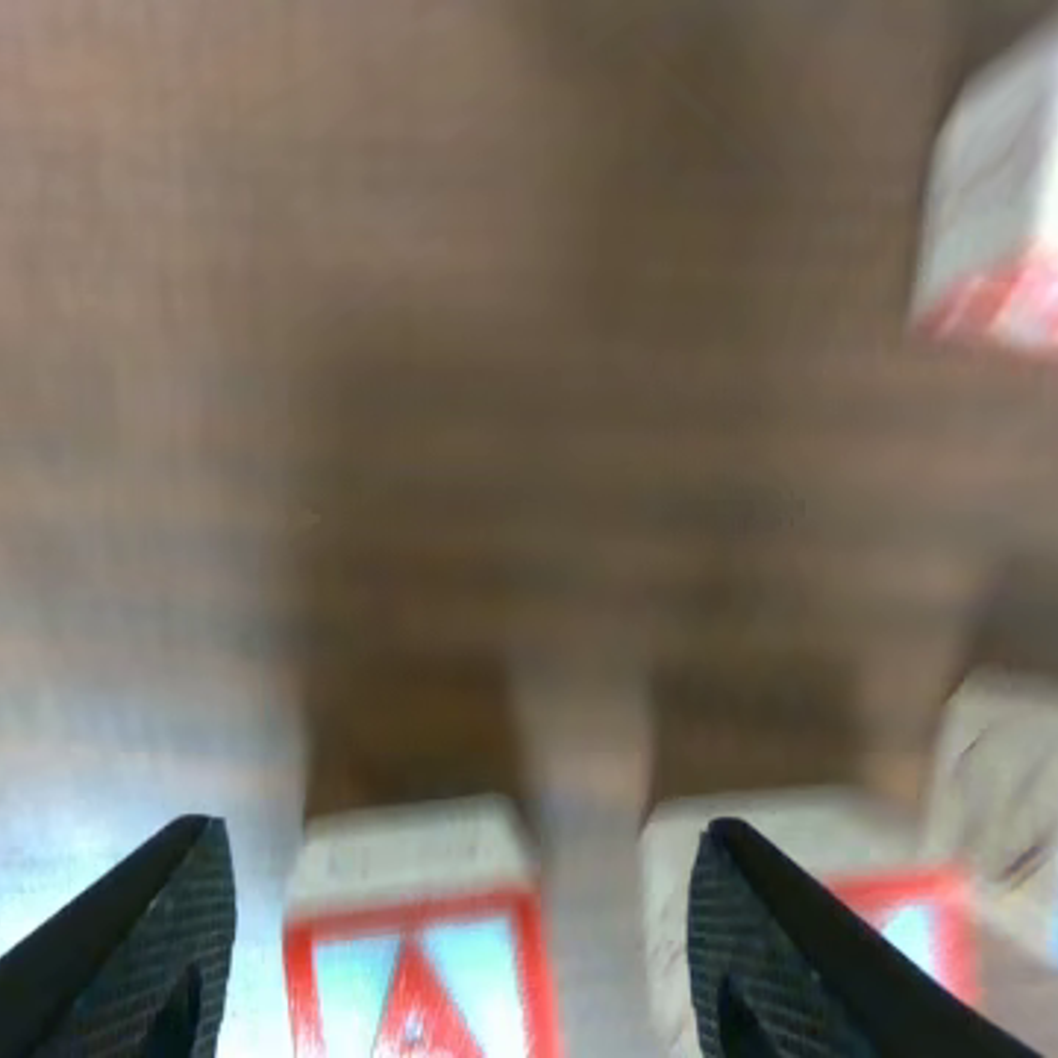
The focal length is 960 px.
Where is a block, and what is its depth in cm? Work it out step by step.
Position in the image: (418, 968)
Edges: (286, 954), (540, 924)
Size in the image = sqrt((540 - 286)^2 + (954 - 924)^2) = 256 px
Physical size: about 2.9 cm
Depth = focal length * physical size / size in the image = 960 * 2.9 / 256 = 10.9 cm
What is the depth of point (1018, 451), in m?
0.146
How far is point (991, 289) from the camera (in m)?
0.127
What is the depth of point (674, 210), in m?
0.142
